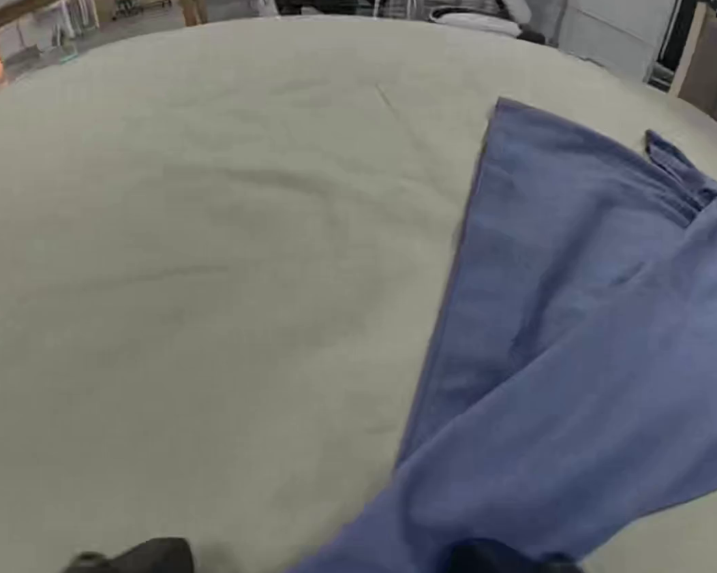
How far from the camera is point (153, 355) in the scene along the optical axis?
0.133 meters

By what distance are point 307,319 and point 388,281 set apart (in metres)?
0.041

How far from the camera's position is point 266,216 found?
0.638 feet

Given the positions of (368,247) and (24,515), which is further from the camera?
(368,247)

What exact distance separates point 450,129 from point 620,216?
14.1cm

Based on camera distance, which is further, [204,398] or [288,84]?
[288,84]

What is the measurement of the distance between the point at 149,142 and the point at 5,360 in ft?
0.659

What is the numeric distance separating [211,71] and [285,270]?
37.0 centimetres

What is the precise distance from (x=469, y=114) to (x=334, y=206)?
0.648ft

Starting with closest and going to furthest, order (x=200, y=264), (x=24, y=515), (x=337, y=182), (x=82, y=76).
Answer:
(x=24, y=515) → (x=200, y=264) → (x=337, y=182) → (x=82, y=76)

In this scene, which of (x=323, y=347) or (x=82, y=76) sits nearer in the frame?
(x=323, y=347)

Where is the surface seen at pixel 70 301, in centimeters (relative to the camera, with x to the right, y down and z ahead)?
(-13.4, 0.0, 15.0)

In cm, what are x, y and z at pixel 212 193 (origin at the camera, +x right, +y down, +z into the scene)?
(-8.1, -5.5, 20.8)

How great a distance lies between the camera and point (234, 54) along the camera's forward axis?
0.458m

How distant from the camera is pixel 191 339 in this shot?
0.459 feet

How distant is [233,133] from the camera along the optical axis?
266 millimetres

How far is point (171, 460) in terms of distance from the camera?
11.1cm

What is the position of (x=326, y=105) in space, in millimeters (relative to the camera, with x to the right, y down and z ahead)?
(-24, -154, 308)

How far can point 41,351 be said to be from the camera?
130 millimetres

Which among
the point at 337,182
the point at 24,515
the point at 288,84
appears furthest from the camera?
the point at 288,84

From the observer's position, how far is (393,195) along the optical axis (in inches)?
8.40

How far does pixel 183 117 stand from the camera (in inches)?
11.59

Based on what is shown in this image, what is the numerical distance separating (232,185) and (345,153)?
0.075m
